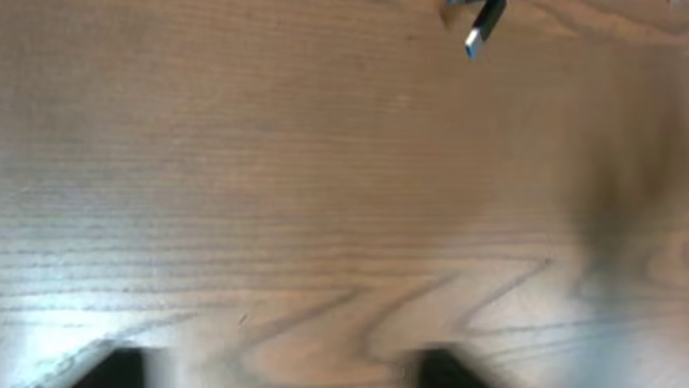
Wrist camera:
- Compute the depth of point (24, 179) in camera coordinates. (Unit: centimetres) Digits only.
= 23.4
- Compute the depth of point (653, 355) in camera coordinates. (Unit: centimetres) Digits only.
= 63.1
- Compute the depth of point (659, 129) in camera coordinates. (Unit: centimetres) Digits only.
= 51.4
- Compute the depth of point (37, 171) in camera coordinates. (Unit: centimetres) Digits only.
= 23.6
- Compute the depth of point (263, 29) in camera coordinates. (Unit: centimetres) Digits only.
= 28.0
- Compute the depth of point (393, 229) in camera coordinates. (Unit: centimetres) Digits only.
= 37.0
